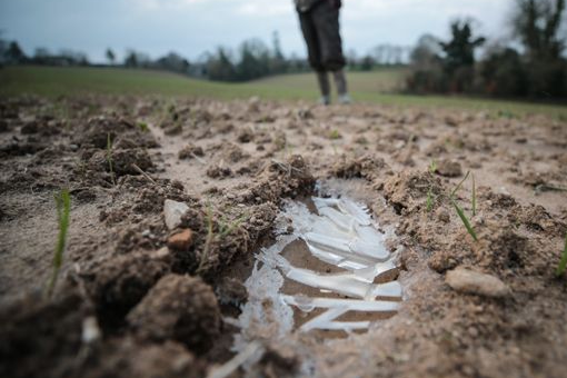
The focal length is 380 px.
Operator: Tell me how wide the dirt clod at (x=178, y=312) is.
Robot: roughly 2.7 inches
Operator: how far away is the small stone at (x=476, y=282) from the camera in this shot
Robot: roughly 13.9 inches
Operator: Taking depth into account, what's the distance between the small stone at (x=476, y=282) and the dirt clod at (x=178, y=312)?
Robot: roughly 10.2 inches
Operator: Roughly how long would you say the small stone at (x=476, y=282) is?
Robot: roughly 2.4 inches
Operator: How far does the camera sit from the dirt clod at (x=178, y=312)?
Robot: roughly 11.7 inches
